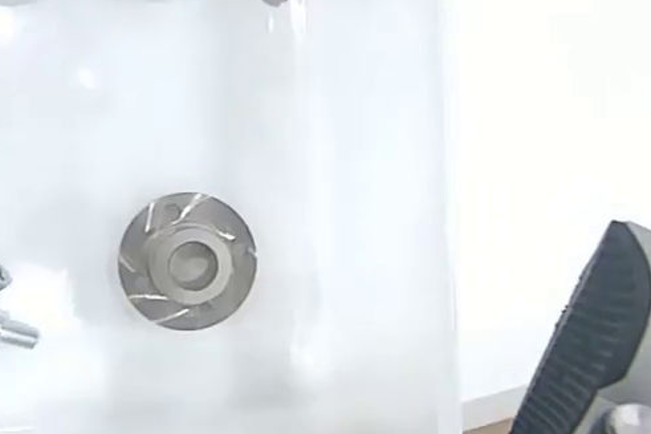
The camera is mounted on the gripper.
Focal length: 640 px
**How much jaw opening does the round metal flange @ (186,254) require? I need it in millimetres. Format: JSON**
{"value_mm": 54}

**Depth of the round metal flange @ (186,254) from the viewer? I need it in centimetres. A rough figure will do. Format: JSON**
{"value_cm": 26}

